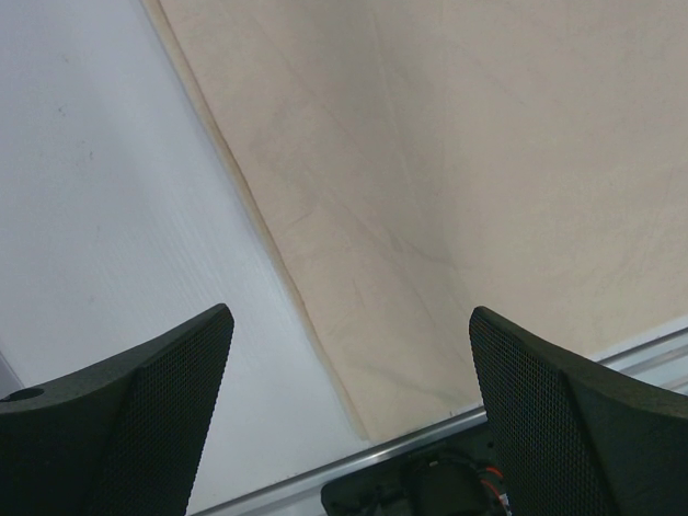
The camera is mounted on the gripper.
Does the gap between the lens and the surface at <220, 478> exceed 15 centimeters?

yep

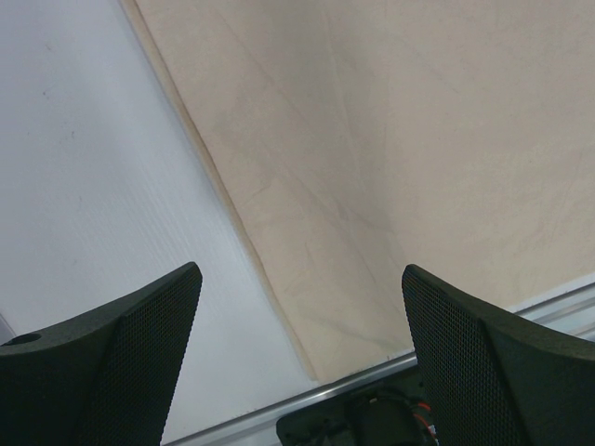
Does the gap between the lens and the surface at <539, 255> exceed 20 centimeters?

yep

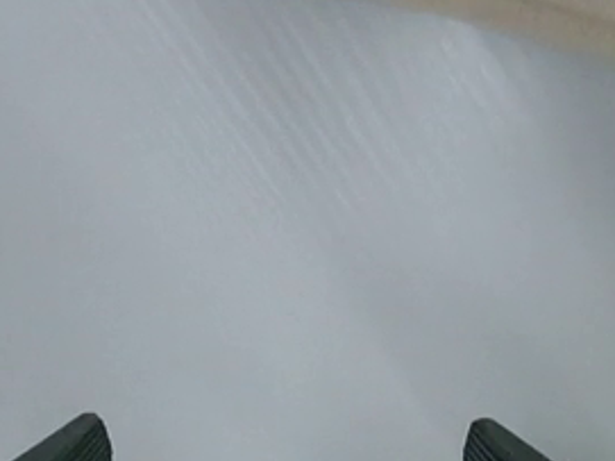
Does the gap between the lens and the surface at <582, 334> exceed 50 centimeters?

nope

